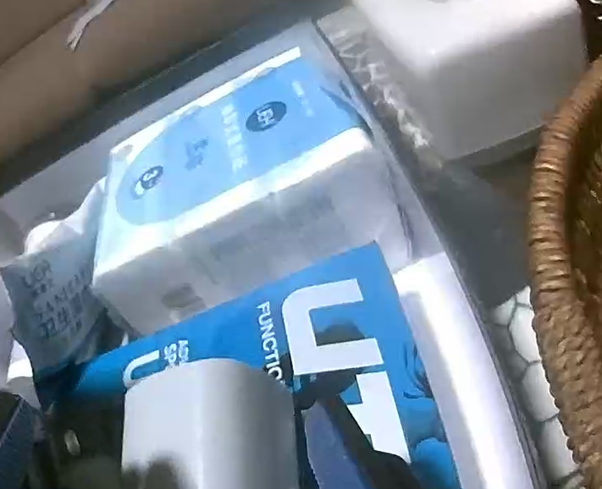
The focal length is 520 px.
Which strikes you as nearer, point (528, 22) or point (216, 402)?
point (216, 402)

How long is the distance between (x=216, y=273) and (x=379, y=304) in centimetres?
9.1

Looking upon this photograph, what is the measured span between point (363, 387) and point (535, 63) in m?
0.199

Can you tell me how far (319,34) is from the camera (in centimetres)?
26.1

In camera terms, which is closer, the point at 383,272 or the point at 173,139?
the point at 383,272

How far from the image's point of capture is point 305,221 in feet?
0.813

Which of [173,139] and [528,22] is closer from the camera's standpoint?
[528,22]

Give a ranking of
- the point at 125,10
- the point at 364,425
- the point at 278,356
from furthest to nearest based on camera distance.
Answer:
the point at 125,10
the point at 278,356
the point at 364,425

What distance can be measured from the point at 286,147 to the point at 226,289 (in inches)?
3.13

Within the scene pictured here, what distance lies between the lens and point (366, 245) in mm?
237

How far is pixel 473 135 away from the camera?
0.289m

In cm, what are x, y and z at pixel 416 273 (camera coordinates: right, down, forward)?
(6.1, 1.4, 26.6)

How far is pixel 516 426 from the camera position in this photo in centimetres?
11.5

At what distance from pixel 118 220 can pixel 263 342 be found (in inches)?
4.62

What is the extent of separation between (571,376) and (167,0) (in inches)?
38.93

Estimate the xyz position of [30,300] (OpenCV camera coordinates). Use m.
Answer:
(-0.128, 0.027, 0.222)

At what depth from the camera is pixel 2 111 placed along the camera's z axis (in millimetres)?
1013

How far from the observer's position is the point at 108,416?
173mm

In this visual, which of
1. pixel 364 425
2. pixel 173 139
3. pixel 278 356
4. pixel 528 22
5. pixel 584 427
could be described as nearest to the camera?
pixel 584 427

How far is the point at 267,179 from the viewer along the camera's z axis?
0.244 meters

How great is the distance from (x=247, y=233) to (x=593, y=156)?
6.97 inches

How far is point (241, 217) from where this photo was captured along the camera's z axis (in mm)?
243

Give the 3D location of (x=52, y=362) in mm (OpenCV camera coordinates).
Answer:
(-124, 61, 239)
